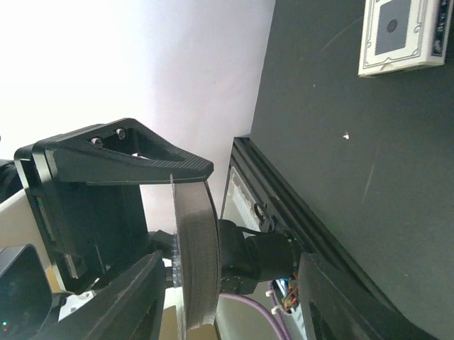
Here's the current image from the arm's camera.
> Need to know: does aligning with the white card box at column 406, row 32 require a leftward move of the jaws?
No
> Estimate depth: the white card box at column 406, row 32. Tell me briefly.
The depth is 8.3 inches.
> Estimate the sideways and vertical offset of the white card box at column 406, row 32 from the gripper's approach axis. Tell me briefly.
Move the gripper 5.3 inches right and 3.0 inches up.
